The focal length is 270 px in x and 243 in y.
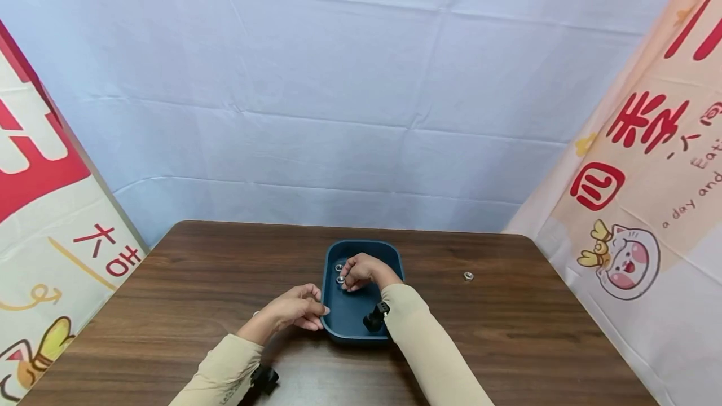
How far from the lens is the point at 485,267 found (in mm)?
675

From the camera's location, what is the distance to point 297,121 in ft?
1.813

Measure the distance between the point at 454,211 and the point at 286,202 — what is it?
1.477 feet

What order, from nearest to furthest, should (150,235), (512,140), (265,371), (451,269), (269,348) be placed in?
1. (265,371)
2. (269,348)
3. (512,140)
4. (451,269)
5. (150,235)

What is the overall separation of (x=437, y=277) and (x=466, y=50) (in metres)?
0.518

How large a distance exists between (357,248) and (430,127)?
1.103 ft

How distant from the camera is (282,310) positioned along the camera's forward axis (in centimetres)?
43.3

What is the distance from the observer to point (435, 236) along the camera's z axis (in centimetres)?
76.3

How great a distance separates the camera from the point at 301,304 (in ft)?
1.478

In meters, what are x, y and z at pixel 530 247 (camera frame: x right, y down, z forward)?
(0.486, 0.137, 0.744)

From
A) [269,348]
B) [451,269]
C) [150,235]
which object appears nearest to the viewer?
[269,348]

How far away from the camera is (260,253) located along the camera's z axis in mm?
688

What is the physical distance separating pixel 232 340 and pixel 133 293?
344 millimetres

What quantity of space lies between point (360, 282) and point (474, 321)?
9.63 inches

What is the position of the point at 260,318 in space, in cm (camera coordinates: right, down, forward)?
(-14.4, 19.9, 41.4)

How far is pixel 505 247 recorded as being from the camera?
2.428 feet

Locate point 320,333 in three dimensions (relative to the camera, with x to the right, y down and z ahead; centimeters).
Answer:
(-6.5, 27.9, 51.7)

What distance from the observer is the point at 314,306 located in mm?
463

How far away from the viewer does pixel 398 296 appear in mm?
438

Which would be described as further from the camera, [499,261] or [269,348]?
[499,261]

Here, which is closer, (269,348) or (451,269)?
(269,348)

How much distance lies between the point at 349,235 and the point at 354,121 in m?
0.348

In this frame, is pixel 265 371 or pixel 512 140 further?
pixel 512 140
